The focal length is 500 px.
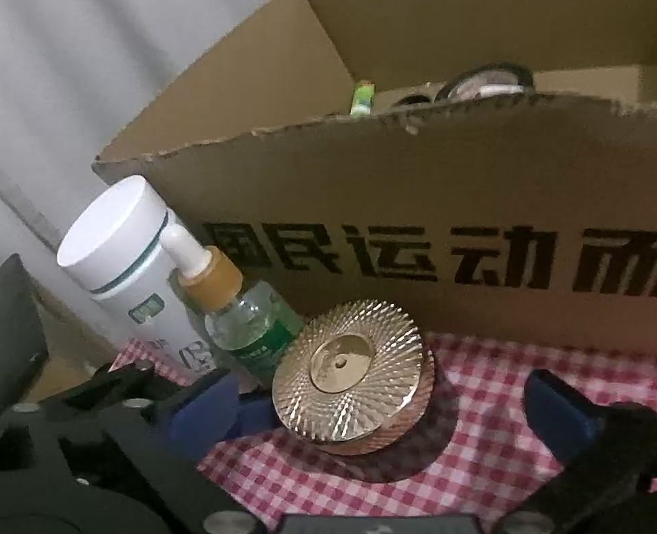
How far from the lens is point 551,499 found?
6.0 centimetres

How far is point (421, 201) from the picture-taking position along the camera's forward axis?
0.146 meters

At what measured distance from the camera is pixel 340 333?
0.181 metres

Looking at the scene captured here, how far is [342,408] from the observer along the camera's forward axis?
0.531 ft

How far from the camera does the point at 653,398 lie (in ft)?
0.480

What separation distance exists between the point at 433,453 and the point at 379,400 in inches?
1.52

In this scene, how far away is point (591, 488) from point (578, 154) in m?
0.076

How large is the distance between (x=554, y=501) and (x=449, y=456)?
125 millimetres

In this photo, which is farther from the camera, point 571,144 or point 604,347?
point 604,347

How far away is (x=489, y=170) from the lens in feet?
0.404

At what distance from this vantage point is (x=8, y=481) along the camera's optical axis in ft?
0.187

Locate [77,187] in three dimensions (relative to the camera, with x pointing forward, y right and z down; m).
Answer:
(1.078, -0.598, -0.182)

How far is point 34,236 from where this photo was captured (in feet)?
3.251

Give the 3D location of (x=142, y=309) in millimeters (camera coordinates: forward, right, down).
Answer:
(205, -79, 18)

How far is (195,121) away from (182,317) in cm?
13.4

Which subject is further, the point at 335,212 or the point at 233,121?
the point at 233,121

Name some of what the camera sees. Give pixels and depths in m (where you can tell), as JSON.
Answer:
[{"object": "round tin", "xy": [488, 84]}, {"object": "red checked cloth", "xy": [508, 427], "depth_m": 0.171}, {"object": "green dropper bottle", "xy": [243, 318], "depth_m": 0.197}, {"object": "white cylinder container", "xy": [128, 264], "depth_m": 0.192}, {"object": "ribbed gold lid", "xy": [349, 379], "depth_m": 0.167}, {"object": "cardboard box", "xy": [508, 196], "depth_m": 0.127}]

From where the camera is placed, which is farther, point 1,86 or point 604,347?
point 1,86
